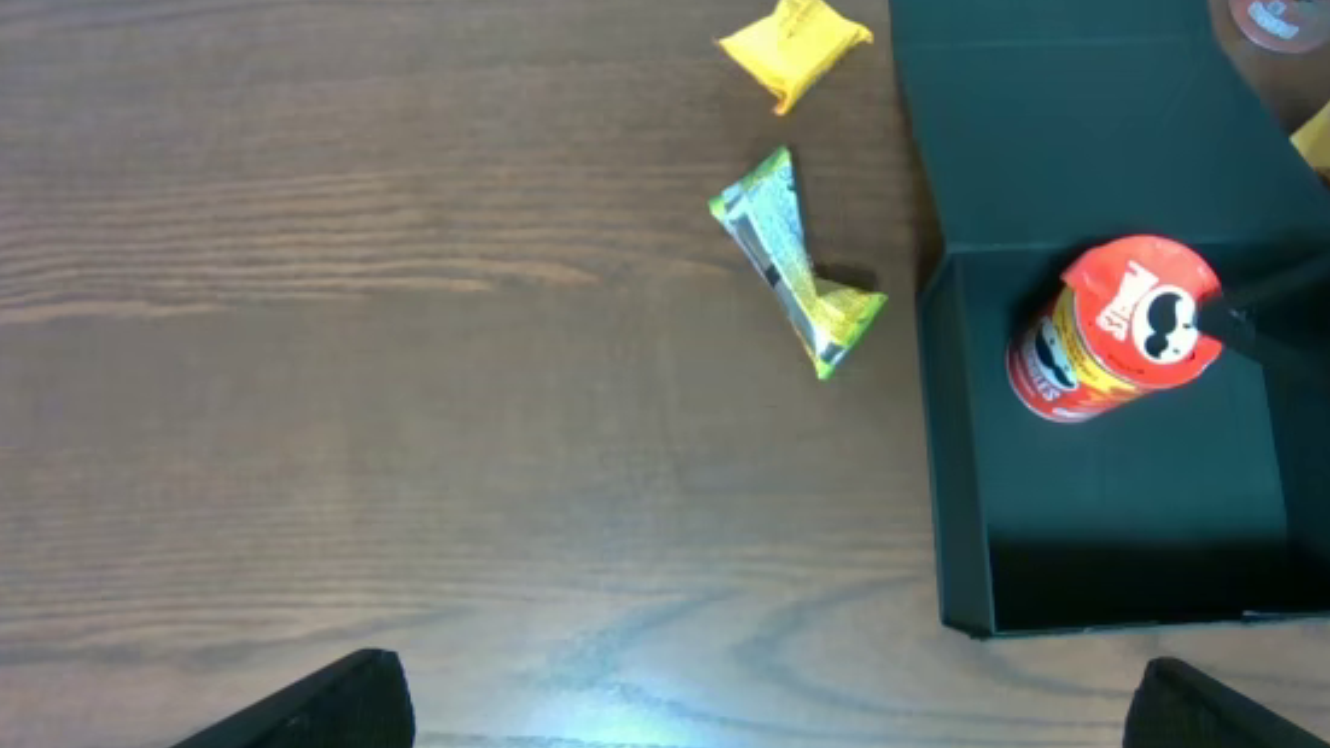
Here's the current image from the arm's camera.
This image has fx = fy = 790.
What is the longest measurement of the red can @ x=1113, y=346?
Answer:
4.3 inches.
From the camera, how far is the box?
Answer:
17.0 inches.
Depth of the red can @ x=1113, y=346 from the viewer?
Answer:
13.6 inches.
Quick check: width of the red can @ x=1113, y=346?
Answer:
2.7 inches.
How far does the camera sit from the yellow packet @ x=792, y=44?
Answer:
17.9 inches.
